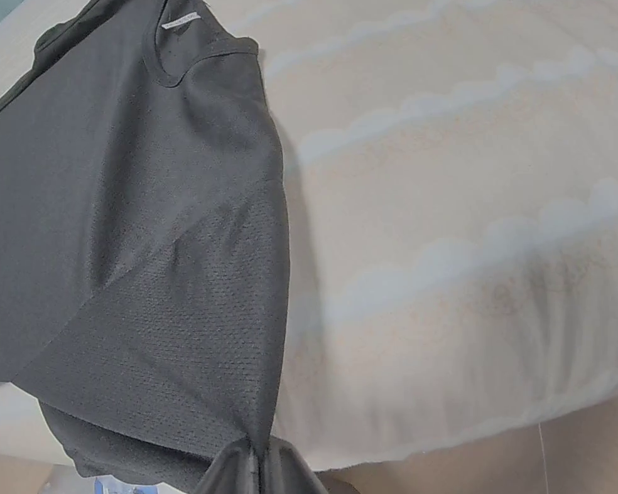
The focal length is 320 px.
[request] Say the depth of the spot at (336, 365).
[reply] 12cm
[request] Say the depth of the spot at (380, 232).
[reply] 14cm
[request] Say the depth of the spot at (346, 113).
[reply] 17cm
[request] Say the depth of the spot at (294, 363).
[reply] 12cm
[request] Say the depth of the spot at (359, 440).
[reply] 12cm
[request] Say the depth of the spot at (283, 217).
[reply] 14cm
